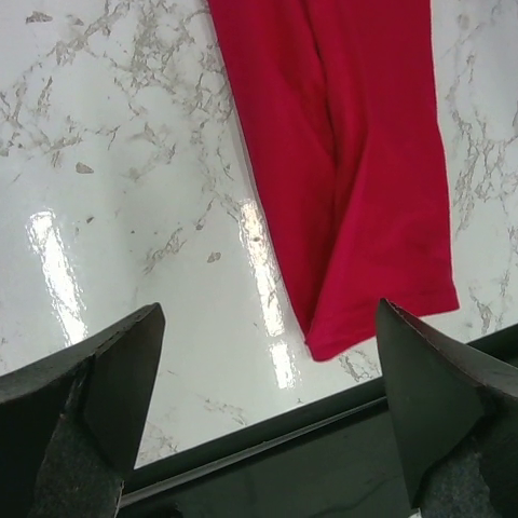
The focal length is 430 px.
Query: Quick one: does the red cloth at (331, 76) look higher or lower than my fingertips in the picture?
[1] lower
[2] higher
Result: 2
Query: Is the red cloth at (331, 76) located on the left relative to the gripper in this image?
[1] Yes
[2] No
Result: 2
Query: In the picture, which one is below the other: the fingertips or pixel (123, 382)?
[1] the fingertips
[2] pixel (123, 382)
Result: 2
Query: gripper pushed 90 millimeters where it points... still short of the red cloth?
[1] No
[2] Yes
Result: 2
